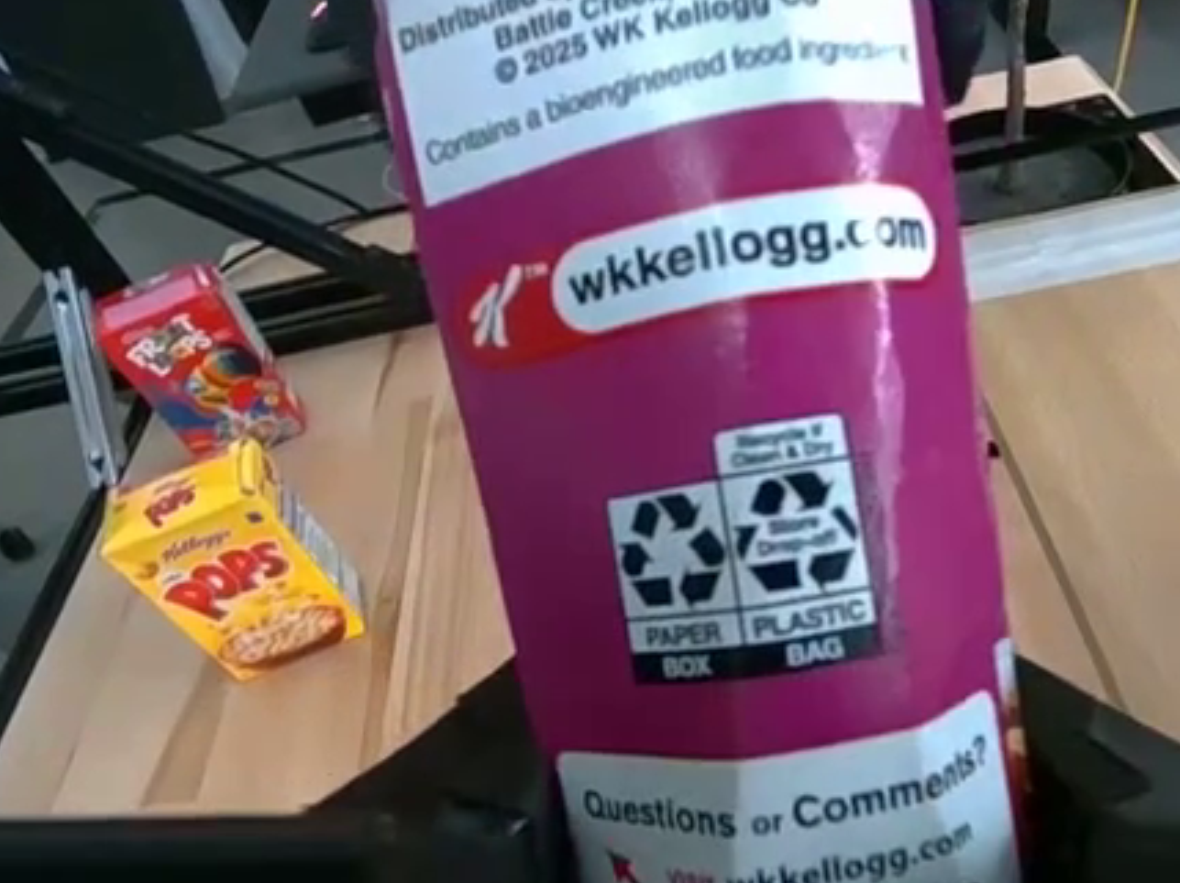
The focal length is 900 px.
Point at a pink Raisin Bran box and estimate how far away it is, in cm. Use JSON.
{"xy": [672, 147], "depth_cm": 6.2}
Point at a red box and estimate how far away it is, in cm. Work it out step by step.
Location: (177, 334)
Edges: (147, 398), (256, 333)
Size in the image = √((256 - 147)² + (398 - 333)²) = 127 px
Physical size ≈ 7.9 cm
Depth = focal length × physical size / size in the image = 900 × 7.9 / 127 = 56.0 cm
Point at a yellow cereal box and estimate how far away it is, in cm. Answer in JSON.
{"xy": [213, 543], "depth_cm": 41.2}
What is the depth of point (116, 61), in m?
3.05
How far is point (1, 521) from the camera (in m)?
1.86
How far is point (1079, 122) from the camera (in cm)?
51.2
